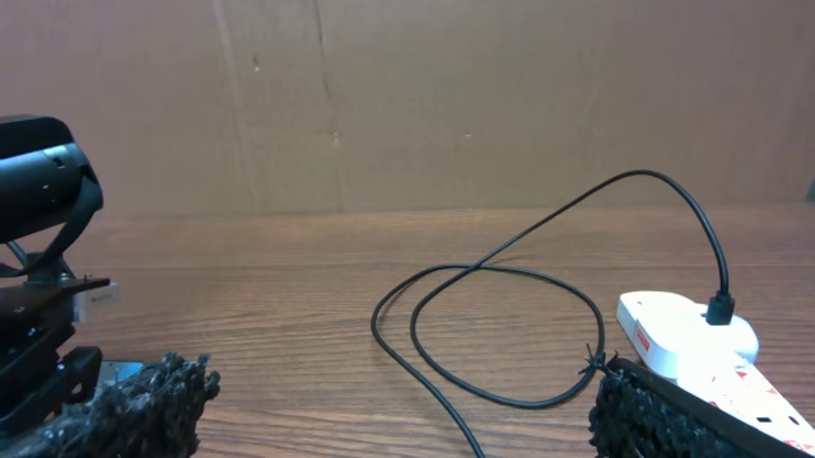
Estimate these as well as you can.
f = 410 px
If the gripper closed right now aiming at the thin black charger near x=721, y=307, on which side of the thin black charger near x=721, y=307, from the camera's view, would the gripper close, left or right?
Left.
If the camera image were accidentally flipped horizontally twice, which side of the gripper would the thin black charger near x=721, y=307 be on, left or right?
Right.
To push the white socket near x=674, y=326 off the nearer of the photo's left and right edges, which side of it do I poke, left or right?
Left.
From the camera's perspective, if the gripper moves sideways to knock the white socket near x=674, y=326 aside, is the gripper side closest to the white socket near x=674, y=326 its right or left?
Right.
